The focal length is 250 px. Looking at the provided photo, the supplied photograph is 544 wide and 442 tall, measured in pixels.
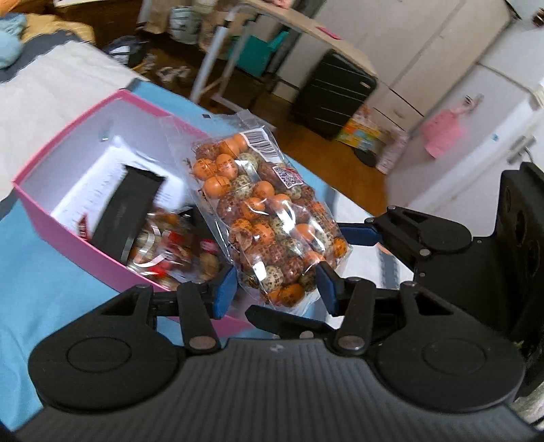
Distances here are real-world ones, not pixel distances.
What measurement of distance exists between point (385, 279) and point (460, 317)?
460mm

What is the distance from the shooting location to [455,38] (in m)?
1.022

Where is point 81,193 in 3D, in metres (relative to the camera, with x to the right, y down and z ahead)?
(-0.267, -0.023, 0.277)

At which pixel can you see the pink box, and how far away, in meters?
(68, 217), 0.251 meters

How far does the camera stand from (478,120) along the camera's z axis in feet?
3.270

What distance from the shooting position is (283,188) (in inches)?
7.37

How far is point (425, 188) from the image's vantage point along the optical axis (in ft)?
4.153

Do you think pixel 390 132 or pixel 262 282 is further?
pixel 390 132

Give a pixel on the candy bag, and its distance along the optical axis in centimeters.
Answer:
[269, 217], 17.1 centimeters

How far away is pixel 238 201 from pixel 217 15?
4.531ft

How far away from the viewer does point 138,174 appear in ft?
0.868

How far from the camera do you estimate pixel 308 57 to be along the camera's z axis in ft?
4.573

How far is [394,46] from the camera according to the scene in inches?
47.73

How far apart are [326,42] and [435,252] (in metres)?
0.760

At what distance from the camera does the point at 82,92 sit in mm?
374

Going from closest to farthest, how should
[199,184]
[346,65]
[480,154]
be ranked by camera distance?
[199,184]
[480,154]
[346,65]

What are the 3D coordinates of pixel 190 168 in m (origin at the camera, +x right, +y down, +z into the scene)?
(-0.060, -0.030, 0.175)

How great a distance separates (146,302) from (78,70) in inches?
25.16

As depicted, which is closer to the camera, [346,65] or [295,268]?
[295,268]
